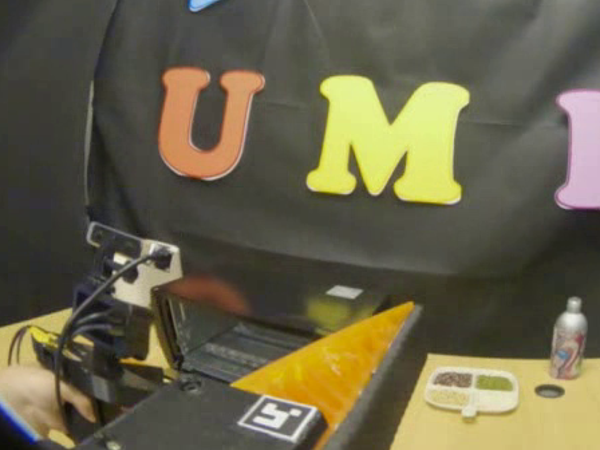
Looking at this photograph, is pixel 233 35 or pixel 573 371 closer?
pixel 573 371

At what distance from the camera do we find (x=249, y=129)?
1051 millimetres

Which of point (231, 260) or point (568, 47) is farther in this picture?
point (231, 260)

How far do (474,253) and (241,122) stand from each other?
657 mm

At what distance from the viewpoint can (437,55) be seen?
90.0 cm

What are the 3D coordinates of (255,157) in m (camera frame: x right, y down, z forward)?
(-0.114, -0.174, 1.049)

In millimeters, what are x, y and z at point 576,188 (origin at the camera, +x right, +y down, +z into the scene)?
(590, -79, 787)

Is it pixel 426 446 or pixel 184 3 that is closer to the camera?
pixel 426 446

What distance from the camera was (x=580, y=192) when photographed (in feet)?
2.572

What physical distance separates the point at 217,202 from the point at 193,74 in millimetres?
370

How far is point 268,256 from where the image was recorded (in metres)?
1.047

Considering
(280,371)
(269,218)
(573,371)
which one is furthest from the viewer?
(269,218)

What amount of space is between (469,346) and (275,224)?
0.545 meters

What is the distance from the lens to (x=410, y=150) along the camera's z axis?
36.74 inches

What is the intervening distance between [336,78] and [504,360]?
81.3cm

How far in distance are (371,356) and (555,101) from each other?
36.73 inches

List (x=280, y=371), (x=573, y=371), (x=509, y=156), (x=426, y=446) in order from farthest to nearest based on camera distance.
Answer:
(x=509, y=156) > (x=573, y=371) > (x=426, y=446) > (x=280, y=371)

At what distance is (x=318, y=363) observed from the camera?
12.2 cm

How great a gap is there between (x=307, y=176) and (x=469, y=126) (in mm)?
399

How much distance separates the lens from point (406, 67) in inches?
36.51

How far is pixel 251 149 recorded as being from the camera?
1051mm

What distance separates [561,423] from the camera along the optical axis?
0.535m

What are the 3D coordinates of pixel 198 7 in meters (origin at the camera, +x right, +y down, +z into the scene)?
(-0.356, -0.624, 1.067)
